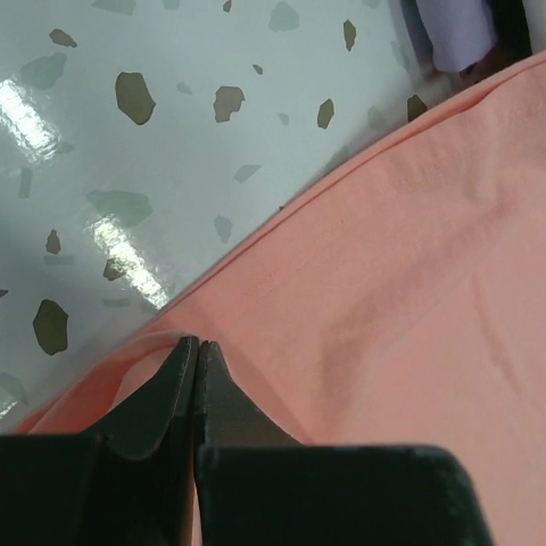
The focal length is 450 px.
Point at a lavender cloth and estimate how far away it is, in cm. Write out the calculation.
Location: (460, 25)
Edges: (430, 38), (492, 20)
Size in pixels = sqrt((492 - 430)^2 + (38 - 20)^2) = 65 px
Actual size: about 3.0 cm
Depth = focal length * actual size / size in pixels = 450 * 3.0 / 65 = 20.8 cm
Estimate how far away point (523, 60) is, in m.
0.193
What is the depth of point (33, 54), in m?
0.149
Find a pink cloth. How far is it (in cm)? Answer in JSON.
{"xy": [402, 307], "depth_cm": 24.2}
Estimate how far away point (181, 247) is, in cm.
18.3
